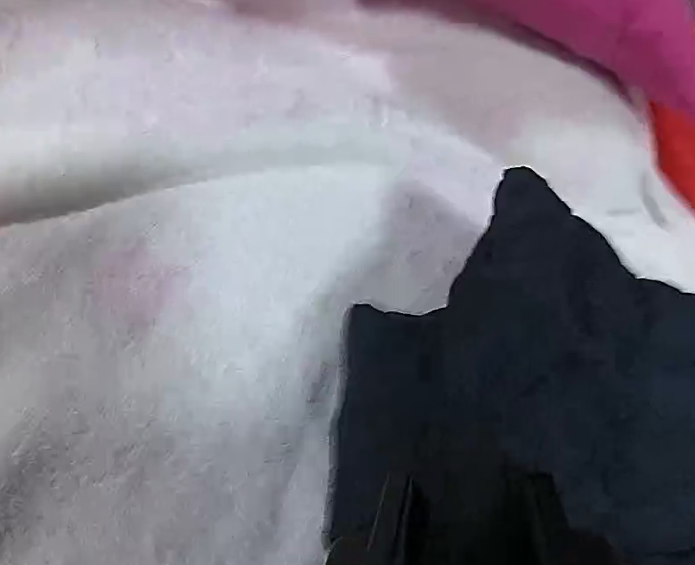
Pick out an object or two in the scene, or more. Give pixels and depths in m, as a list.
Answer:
- pale pink bedspread [64,238]: 0.176 m
- dark navy garment [642,380]: 0.202 m

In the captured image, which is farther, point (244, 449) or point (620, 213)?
point (620, 213)

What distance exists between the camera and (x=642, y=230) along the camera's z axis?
1.453 ft

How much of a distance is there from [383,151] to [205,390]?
0.573 feet

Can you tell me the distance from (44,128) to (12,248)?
6.4 cm

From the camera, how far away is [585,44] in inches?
13.93

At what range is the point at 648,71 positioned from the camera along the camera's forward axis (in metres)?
0.360

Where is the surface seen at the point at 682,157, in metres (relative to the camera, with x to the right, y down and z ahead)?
(0.409, -0.170, 0.578)

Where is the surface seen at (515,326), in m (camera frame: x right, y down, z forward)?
(0.055, 0.014, 0.173)

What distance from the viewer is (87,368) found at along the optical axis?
0.509ft

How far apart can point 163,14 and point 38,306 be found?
0.721ft

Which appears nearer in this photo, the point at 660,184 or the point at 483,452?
the point at 483,452

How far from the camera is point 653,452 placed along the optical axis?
0.589 ft

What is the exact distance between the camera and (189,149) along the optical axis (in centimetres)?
22.8

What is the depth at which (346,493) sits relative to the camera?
0.149m

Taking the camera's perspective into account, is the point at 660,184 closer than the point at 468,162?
No

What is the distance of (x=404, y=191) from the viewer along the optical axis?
0.284m

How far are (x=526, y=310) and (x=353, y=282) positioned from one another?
77 mm
